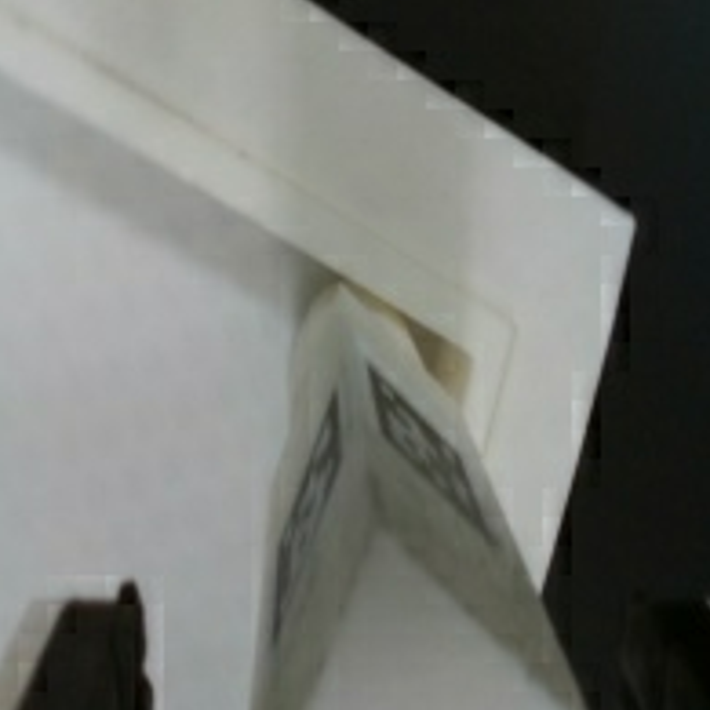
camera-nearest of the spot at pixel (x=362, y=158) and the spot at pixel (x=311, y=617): spot at pixel (x=311, y=617)
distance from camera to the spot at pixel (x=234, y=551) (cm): 16.0
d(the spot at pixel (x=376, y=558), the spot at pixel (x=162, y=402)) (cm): 10.4
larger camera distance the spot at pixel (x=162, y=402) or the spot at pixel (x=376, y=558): spot at pixel (x=162, y=402)
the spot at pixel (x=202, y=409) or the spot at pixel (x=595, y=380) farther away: spot at pixel (x=202, y=409)
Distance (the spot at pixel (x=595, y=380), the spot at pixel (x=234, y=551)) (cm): 9.6
